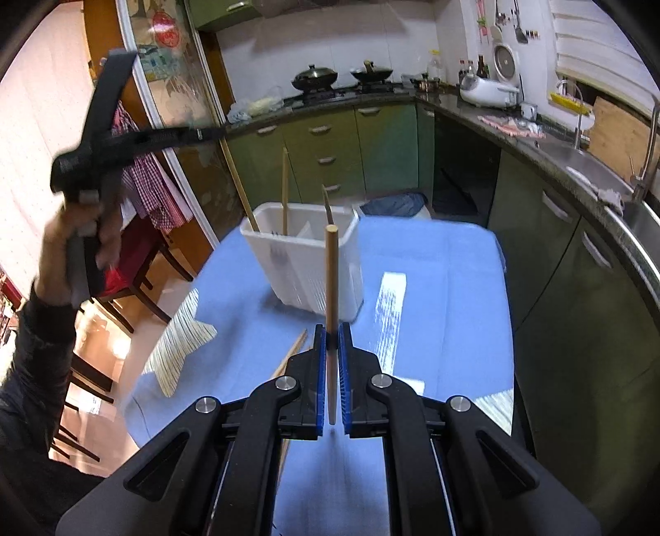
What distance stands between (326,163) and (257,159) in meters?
0.464

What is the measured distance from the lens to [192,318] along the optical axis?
1.438ft

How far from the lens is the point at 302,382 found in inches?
3.29

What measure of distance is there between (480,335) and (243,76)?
220.5cm

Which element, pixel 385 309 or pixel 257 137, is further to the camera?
pixel 257 137

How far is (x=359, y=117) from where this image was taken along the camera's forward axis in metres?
1.362

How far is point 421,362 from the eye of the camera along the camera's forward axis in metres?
0.307

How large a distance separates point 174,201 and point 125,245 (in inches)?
14.93

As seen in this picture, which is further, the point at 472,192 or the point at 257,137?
the point at 257,137

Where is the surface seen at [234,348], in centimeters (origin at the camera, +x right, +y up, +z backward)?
(-14.9, -12.2, -37.5)

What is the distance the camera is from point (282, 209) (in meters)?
0.333

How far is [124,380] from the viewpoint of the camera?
116.9cm

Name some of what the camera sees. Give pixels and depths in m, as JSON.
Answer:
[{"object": "blue-covered table", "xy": [433, 268], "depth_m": 0.411}, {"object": "white holder", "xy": [305, 256], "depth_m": 0.288}]

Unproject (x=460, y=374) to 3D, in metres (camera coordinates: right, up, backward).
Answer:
(0.174, -0.135, -0.281)

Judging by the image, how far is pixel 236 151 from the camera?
148.2cm

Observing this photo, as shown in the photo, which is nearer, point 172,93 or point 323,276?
point 323,276

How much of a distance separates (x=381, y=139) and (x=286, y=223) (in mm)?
1450

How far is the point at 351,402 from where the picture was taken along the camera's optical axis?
0.074 meters
